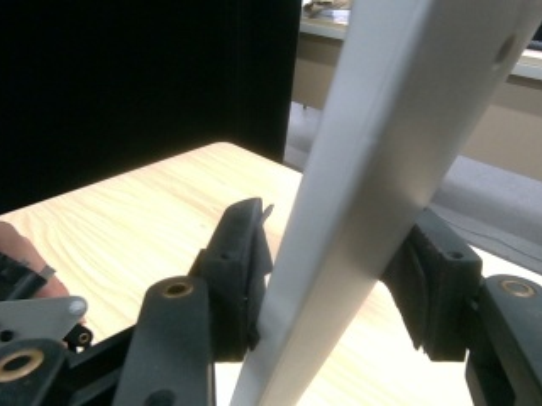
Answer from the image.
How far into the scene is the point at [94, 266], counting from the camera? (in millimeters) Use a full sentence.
From the viewpoint of this photo, the point at [94, 266] is 394 millimeters away.
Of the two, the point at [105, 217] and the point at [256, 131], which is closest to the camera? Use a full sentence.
Out of the point at [105, 217] and the point at [256, 131], closest to the camera is the point at [105, 217].
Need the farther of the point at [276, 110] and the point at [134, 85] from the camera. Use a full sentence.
Comparing the point at [134, 85] and the point at [276, 110], the more distant object is the point at [276, 110].
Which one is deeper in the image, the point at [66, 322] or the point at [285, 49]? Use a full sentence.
Out of the point at [285, 49] and the point at [66, 322], the one further from the camera is the point at [285, 49].
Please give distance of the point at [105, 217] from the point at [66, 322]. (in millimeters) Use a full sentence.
The estimated distance from the point at [66, 322] to the point at [105, 217] is 339 millimeters.
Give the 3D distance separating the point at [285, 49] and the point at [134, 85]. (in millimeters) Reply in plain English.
Straight-line distance, the point at [285, 49] to the point at [134, 85]: 560 millimeters.
